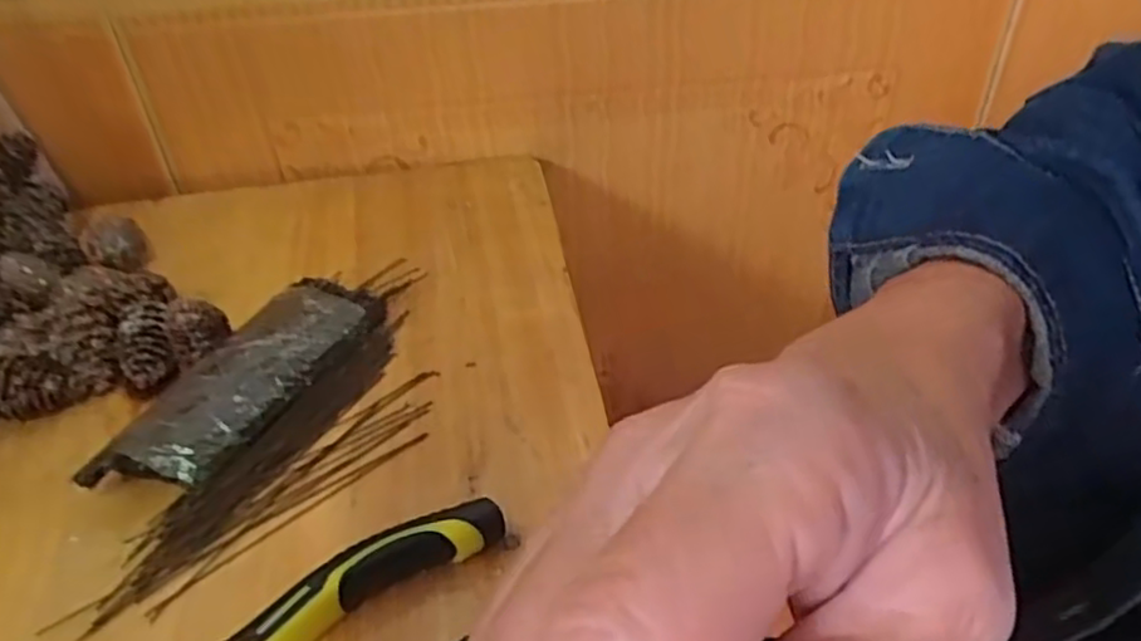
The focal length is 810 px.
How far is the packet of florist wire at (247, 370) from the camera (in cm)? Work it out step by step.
Endpoints: (90, 486), (319, 279)
Physical size ≈ 11.3 cm
Apparent size = sqrt((319 - 90)^2 + (486 - 279)^2) = 309 px
Depth = focal length * physical size / apparent size = 810 * 11.3 / 309 = 29.6 cm
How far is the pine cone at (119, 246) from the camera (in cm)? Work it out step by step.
Endpoints: (79, 242), (148, 242)
Physical size ≈ 3.1 cm
Apparent size = 148 - 79 = 69 px
Depth = focal length * physical size / apparent size = 810 * 3.1 / 69 = 36.4 cm
